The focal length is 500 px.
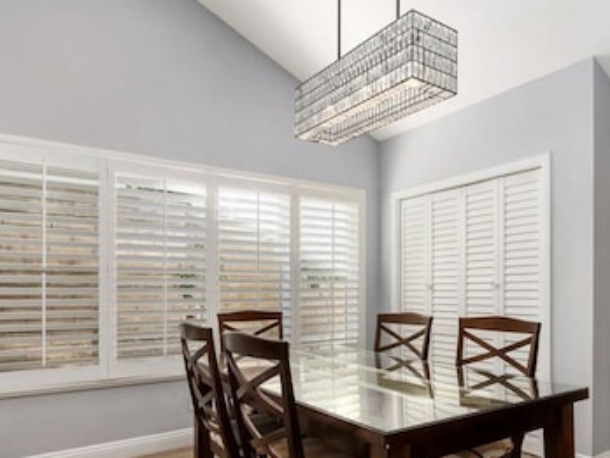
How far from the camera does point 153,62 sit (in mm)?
3668

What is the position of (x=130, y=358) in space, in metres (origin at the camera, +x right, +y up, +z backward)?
(-1.14, -0.88, -3.37)

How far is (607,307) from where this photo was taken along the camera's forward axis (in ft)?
9.31

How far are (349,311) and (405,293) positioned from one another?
1.69 feet

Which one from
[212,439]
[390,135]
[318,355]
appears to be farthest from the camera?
[390,135]

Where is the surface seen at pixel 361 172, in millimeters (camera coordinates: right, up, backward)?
(530, 484, -4501)

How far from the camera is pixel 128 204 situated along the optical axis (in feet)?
11.4

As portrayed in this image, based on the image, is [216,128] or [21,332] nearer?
[21,332]

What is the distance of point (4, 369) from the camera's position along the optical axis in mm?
3027

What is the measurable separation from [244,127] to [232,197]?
55cm

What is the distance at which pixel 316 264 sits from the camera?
4120 millimetres

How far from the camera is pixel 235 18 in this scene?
12.8ft

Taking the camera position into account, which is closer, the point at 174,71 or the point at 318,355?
the point at 318,355

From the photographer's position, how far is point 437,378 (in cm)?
214

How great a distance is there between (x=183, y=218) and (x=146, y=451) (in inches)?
63.5

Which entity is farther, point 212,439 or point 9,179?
point 9,179

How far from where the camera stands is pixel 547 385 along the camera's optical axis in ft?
6.18

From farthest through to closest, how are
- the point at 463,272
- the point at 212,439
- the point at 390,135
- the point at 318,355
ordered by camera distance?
the point at 390,135
the point at 463,272
the point at 318,355
the point at 212,439

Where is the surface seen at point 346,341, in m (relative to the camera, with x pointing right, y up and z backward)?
(0.37, -0.98, -4.20)

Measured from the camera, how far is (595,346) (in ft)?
8.98

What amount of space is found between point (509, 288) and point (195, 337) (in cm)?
225

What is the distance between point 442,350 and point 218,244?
6.26 feet

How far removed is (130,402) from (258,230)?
1500 millimetres
